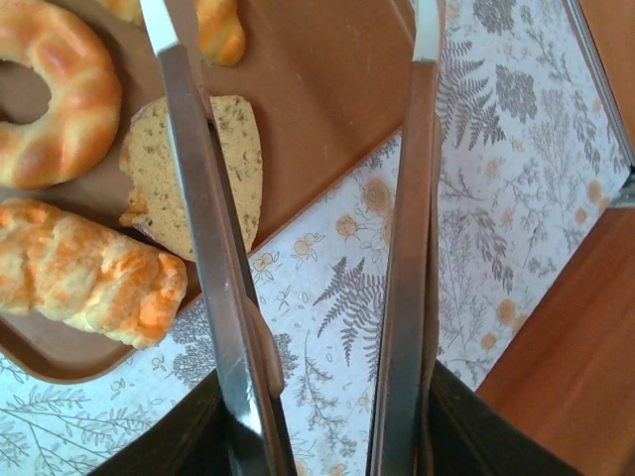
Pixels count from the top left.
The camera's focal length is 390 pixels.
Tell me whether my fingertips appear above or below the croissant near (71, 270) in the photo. The fingertips appear below the croissant near (71, 270) in the photo.
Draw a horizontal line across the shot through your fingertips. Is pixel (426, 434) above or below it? In the shot, pixel (426, 434) is below the fingertips.
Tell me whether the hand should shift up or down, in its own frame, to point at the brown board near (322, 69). Go up.
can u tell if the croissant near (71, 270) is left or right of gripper Left for the croissant near (71, 270).
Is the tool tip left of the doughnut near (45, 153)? no
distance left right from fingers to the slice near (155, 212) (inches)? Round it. Something like 4in to the left.
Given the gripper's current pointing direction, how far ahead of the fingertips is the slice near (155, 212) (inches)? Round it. The slice near (155, 212) is 6in ahead.
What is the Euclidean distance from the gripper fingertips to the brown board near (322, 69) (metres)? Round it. Close to 0.26m.
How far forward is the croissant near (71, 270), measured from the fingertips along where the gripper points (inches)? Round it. Approximately 4in.
